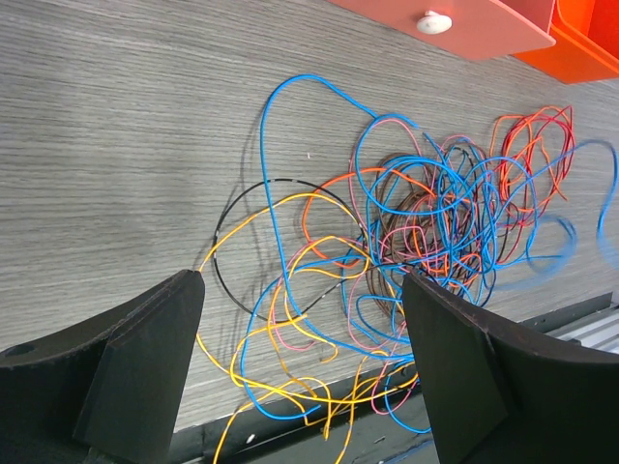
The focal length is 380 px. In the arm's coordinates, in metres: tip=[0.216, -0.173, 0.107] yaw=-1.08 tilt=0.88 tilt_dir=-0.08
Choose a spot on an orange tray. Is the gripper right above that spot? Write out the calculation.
Orange tray: pixel (583, 55)
Going straight down, the gripper lands at: (218, 242)
Gap right in the image ≈ 0.310 m
Gap up in the image ≈ 0.141 m
Image right, in the arm's axes = (cos(yaw), sin(yaw)) = (cos(-1.08), sin(-1.08)) = (0.471, -0.882)
Image up, in the arm's axes = (-sin(yaw), cos(yaw)) = (0.882, 0.471)
Move = gap right × image right + gap up × image up = 0.310 × (0.471, -0.882) + 0.141 × (0.882, 0.471) = (0.270, -0.207) m
Target = tip + move = (0.216, -0.173) + (0.270, -0.207) = (0.486, -0.380) m
Length of the move = √(0.270² + (-0.207)²) = 0.340 m
Lined up (within 0.02 m)? 0.340 ≥ 0.02, so no
